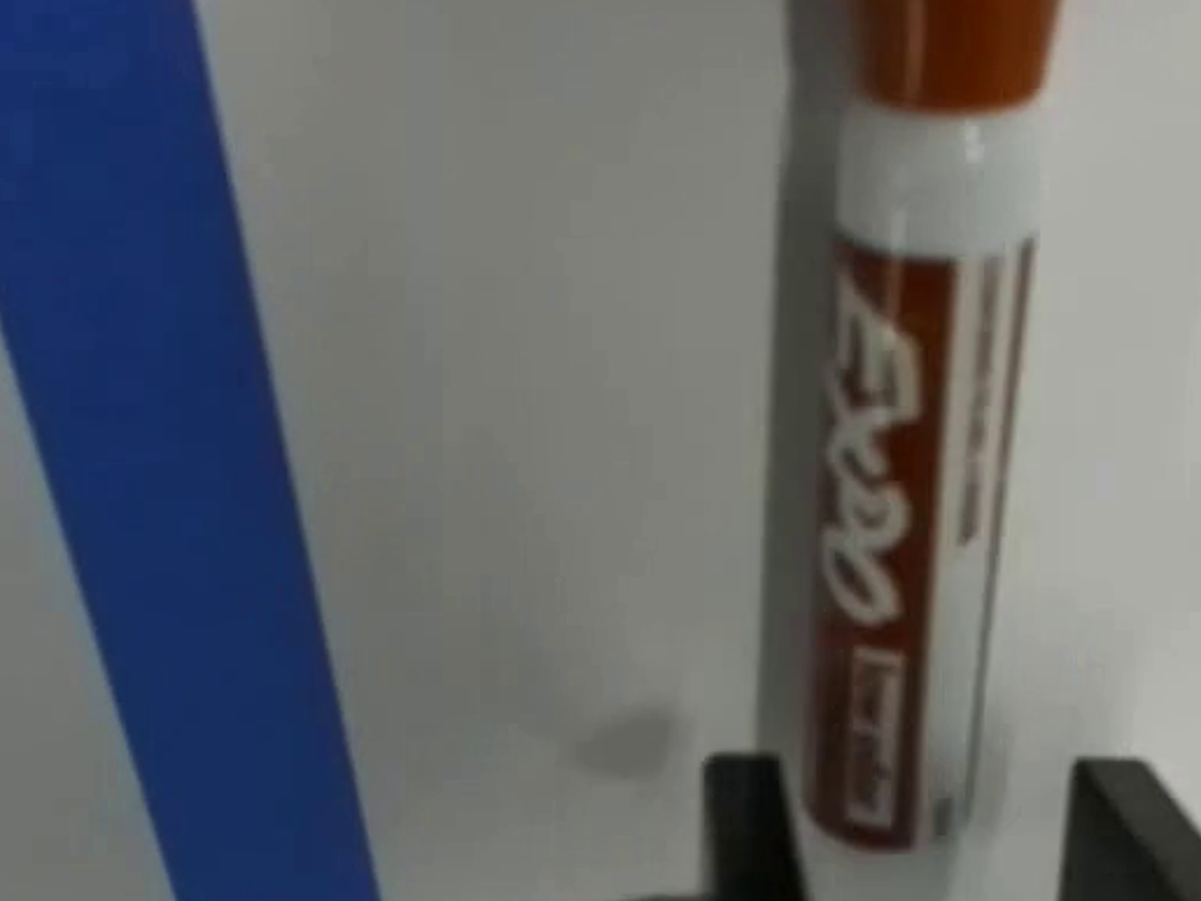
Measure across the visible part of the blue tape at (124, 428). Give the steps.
Real span ≈ 2.4 cm
Opposite edges: (41, 453), (269, 385)
Apparent span = √((269 - 41)² + (453 - 385)²) = 238 px
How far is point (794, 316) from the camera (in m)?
0.163
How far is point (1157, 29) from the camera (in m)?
0.147
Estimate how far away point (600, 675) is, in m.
0.187
